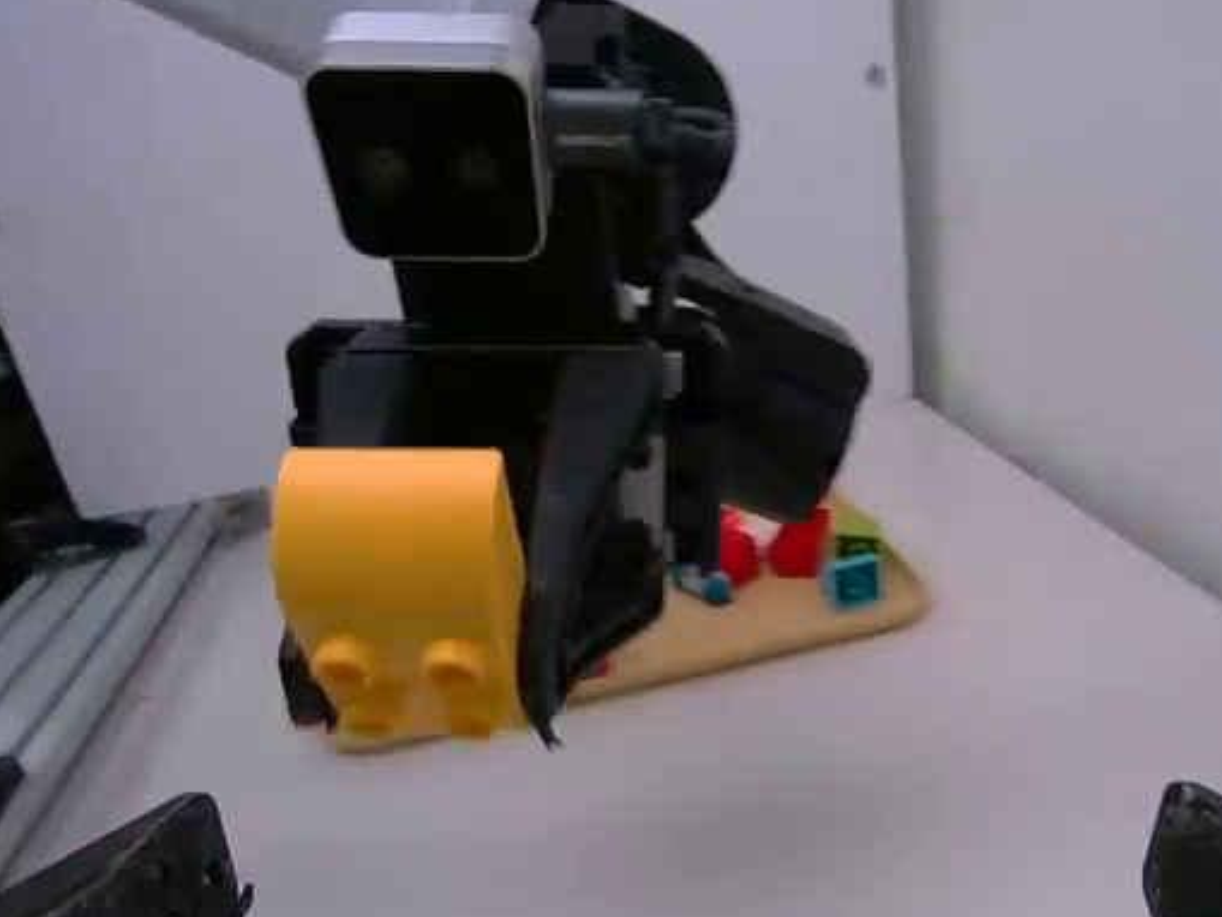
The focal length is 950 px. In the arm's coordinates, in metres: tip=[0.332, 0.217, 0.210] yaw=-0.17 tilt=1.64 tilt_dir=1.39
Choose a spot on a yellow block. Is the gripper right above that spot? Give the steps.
Yellow block: pixel (397, 546)
Going straight down, the gripper lands: below the image
Error right in the image: about -0.039 m
Error up in the image: about 0.042 m
Image right, in the arm's axes = (cos(yaw), sin(yaw)) = (cos(-0.17), sin(-0.17)) = (0.986, -0.169)
Image up, in the arm's axes = (-sin(yaw), cos(yaw)) = (0.169, 0.986)
Move = error right * image right + error up * image up = -0.039 * (0.986, -0.169) + 0.042 * (0.169, 0.986) = (-0.031, 0.048) m
Goal = tip + move = (0.332, 0.217) + (-0.031, 0.048) = (0.301, 0.265) m
Length of the move = sqrt((-0.031)^2 + 0.048^2) = 0.057 m
Lined up (within 0.02 m)? 0.057 >= 0.02, so no
